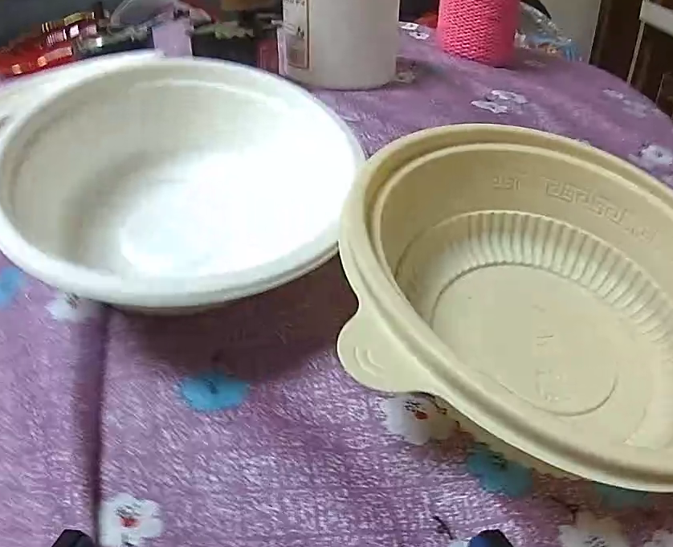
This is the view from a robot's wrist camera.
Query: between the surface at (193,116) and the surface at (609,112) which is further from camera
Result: the surface at (609,112)
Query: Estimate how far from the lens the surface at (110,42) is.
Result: 30.2 cm
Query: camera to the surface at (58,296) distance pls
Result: 16.7 cm
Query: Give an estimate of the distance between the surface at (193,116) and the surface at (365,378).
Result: 15.0 cm
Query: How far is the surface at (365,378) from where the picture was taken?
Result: 9.8 cm
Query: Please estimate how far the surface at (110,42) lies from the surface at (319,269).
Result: 25.5 cm
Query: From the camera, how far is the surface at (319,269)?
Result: 18.4 cm
